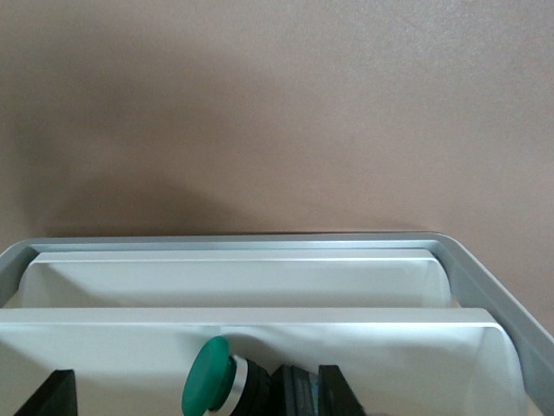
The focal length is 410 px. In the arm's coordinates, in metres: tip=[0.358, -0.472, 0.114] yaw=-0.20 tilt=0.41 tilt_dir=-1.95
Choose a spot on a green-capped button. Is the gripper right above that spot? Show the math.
Green-capped button: at (214, 367)
Spot straight below the gripper: (200, 376)
Gap right in the picture ≈ 0.004 m
Gap up in the picture ≈ -0.006 m, after correcting for the viewing angle (in raw pixels, the point is above the landing spot)
Picture right, in the arm's axes = (cos(yaw), sin(yaw)) = (cos(-0.20), sin(-0.20)) = (0.980, -0.199)
Picture up, in the arm's axes = (-sin(yaw), cos(yaw)) = (0.199, 0.980)
Move = gap right · picture right + gap up · picture up = 0.004 · (0.980, -0.199) + (-0.006) · (0.199, 0.980) = (0.003, -0.007) m
New position = tip + move = (0.358, -0.472) + (0.003, -0.007) = (0.361, -0.479) m
Distance to move = √(0.003² + (-0.007)²) = 0.008 m
Lined up (within 0.02 m)? 0.008 < 0.02, so yes
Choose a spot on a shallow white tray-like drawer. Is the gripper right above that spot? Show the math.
Shallow white tray-like drawer: at (403, 277)
Spot straight below the gripper: (200, 376)
Gap right in the picture ≈ 0.110 m
Gap up in the picture ≈ -0.014 m, after correcting for the viewing angle (in raw pixels, the point is above the landing spot)
Picture right, in the arm's axes = (cos(yaw), sin(yaw)) = (cos(-0.20), sin(-0.20)) = (0.980, -0.199)
Picture up, in the arm's axes = (-sin(yaw), cos(yaw)) = (0.199, 0.980)
Move = gap right · picture right + gap up · picture up = 0.110 · (0.980, -0.199) + (-0.014) · (0.199, 0.980) = (0.105, -0.036) m
New position = tip + move = (0.358, -0.472) + (0.105, -0.036) = (0.463, -0.508) m
Distance to move = √(0.105² + (-0.036)²) = 0.111 m
Lined up (within 0.02 m)? 0.111 ≥ 0.02, so no
